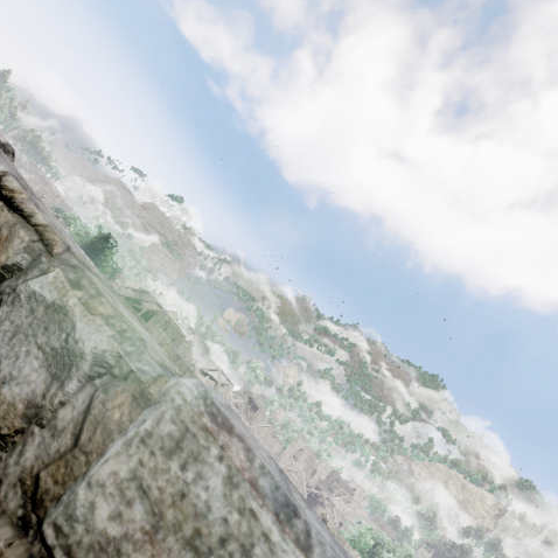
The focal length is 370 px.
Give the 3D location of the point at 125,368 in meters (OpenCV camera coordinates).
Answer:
(-0.36, 0.20, 0.85)

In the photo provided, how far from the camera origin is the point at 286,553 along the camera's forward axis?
0.70 meters

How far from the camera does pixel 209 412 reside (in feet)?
2.62

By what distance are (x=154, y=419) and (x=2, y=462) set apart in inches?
13.5

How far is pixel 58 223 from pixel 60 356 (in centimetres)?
70

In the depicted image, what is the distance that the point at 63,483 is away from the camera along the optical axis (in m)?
0.76

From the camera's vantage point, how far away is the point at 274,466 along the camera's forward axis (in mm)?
993

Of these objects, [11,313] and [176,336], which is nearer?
[11,313]

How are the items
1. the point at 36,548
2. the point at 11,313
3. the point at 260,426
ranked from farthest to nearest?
1. the point at 260,426
2. the point at 11,313
3. the point at 36,548

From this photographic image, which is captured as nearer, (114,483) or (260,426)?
(114,483)

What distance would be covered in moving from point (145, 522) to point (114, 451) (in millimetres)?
140

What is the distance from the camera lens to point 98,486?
73cm

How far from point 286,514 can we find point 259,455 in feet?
0.44

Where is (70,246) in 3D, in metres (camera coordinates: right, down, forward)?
(-0.66, -0.10, 1.13)

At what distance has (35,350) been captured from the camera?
2.83 ft

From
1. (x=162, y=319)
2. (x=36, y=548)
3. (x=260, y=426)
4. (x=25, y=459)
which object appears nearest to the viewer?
(x=36, y=548)

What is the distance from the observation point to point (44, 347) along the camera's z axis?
865 millimetres

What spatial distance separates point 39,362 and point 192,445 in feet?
1.39

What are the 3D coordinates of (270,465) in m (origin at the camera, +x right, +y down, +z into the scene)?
(-0.03, 0.43, 0.90)

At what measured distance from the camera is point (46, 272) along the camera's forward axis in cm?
94

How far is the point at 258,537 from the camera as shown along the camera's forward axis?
70 centimetres

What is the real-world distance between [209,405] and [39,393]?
1.29 feet

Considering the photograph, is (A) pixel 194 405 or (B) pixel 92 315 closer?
(A) pixel 194 405
